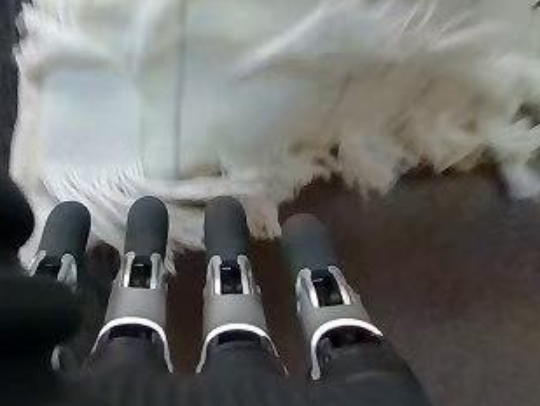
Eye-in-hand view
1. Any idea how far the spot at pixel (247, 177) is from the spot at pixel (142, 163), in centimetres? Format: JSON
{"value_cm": 5.0}
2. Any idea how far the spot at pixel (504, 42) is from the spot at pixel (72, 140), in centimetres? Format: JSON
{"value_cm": 24.8}
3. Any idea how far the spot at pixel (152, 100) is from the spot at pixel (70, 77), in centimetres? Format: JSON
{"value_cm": 3.8}
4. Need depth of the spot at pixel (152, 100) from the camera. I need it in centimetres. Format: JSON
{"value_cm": 21.7}
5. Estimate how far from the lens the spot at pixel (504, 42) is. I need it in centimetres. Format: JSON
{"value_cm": 32.9}
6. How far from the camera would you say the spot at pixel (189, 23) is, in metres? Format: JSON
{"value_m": 0.209}
